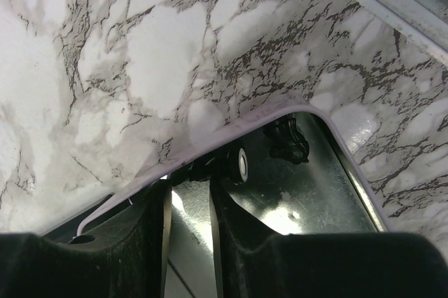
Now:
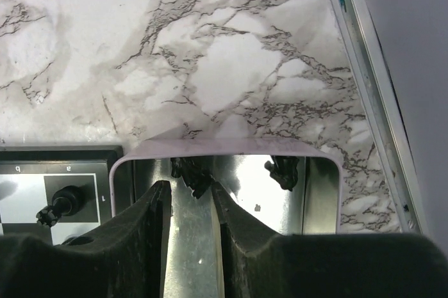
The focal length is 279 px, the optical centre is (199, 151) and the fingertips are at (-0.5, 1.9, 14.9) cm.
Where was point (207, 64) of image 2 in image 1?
[136, 67]
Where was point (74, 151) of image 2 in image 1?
[79, 215]
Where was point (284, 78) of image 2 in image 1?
[222, 28]
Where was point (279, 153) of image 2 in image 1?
[252, 125]
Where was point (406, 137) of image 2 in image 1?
out of view
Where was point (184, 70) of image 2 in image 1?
[120, 87]
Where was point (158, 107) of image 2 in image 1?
[120, 138]
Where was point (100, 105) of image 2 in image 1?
[75, 165]
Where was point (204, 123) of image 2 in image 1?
[170, 129]
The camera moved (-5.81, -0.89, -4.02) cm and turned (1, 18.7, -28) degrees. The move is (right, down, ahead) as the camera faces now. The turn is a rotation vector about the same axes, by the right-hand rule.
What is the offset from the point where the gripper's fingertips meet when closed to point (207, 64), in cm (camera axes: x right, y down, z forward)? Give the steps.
Match in image 1: (136, 67)
Lens distortion: small
Corrected for the turn = (136, 67) rotated by (-1, -18.7, 28) degrees = (88, 18)
Disparity in x = 88 - 207 = -119 px
Pixels from centre = 88 - 199 = -111 px
Depth = (focal length * move right - pixels from centre * move ahead) / disparity = (279 * (-5.81) - (-111) * (-4.02)) / (-119) = (-1620.99 - 446.22) / (-119) = -2067.21 / (-119) = 17.4 cm
Right of the camera = (x - centre x) * depth / focal length = (207 - 199) * 17.4 / 279 = 0.5 cm
Down from the camera = (y - centre y) * depth / focal length = (64 - 151) * 17.4 / 279 = -5.4 cm
Offset = (right, down, depth) - fingertips = (0.5, -5.4, 17.4) - (-0.5, 1.9, 14.9) = (1.0, -7.3, 2.5) cm
If I closed now, would that point be between the fingertips? no
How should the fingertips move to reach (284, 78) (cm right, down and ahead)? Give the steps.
Match in image 1: (222, 28)
Lens distortion: small
Corrected for the turn = (222, 28) rotated by (-1, -18.7, 28) degrees = (188, 38)
Disparity in x = 188 - 284 = -96 px
Pixels from centre = 188 - 199 = -11 px
Depth = (focal length * move right - pixels from centre * move ahead) / disparity = (279 * (-5.81) - (-11) * (-4.02)) / (-96) = (-1620.99 - 44.22) / (-96) = -1665.21 / (-96) = 17.3 cm
Right of the camera = (x - centre x) * depth / focal length = (284 - 199) * 17.3 / 279 = 5.3 cm
Down from the camera = (y - centre y) * depth / focal length = (78 - 151) * 17.3 / 279 = -4.5 cm
Offset = (right, down, depth) - fingertips = (5.3, -4.5, 17.3) - (-0.5, 1.9, 14.9) = (5.8, -6.4, 2.4) cm
If I closed now, would that point be between the fingertips? no
